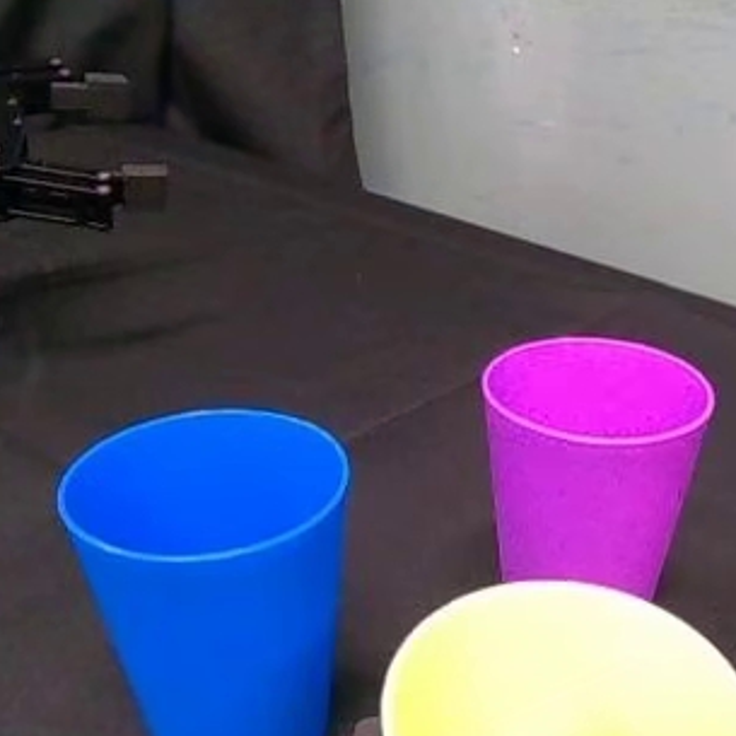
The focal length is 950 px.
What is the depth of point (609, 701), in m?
0.181
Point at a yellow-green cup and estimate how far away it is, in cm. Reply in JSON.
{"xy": [573, 734], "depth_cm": 18.4}
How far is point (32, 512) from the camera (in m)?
0.340
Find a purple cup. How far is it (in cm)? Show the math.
Pixel: (573, 445)
Opposite edges: (491, 451), (692, 476)
Apparent size = √((692 - 491)² + (476 - 451)²) = 203 px
True size ≈ 5.4 cm
Distance from the camera = focal length × true size / apparent size = 950 × 5.4 / 203 = 25.3 cm
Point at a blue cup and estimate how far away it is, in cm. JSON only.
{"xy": [203, 517], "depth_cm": 25.0}
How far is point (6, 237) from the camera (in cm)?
59.0
